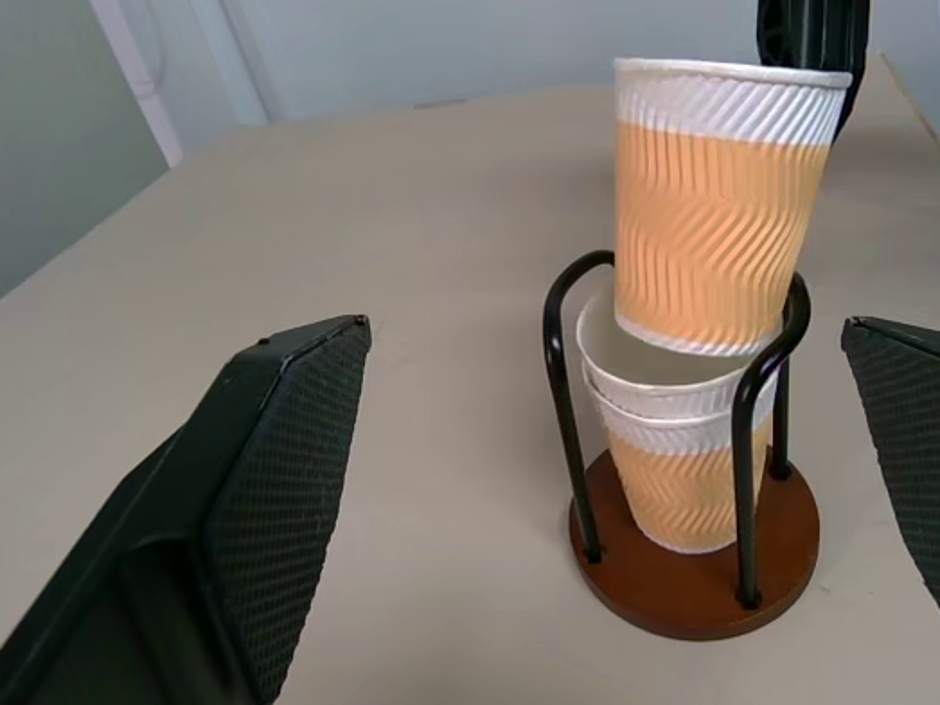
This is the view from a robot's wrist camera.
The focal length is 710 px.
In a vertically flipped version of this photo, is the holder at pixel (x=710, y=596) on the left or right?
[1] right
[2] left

[1]

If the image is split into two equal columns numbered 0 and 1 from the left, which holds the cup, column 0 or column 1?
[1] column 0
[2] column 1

[2]

